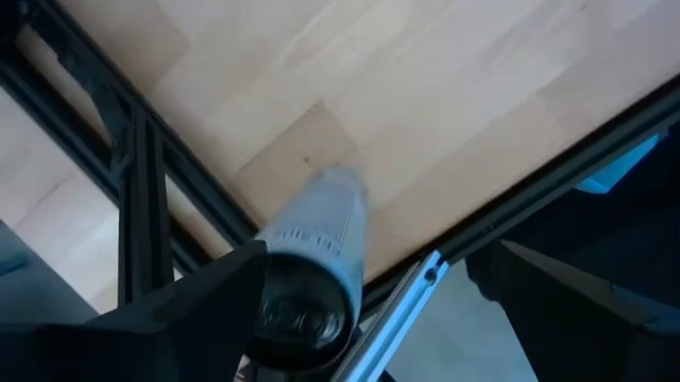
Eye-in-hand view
Q1. From the wrist camera view, how far is the black frame rail at pixel column 138, row 181 from the fingertips (inches)? Answer in a sentence.
A1. The straight-line distance between the gripper tips and the black frame rail at pixel column 138, row 181 is 7.2 inches.

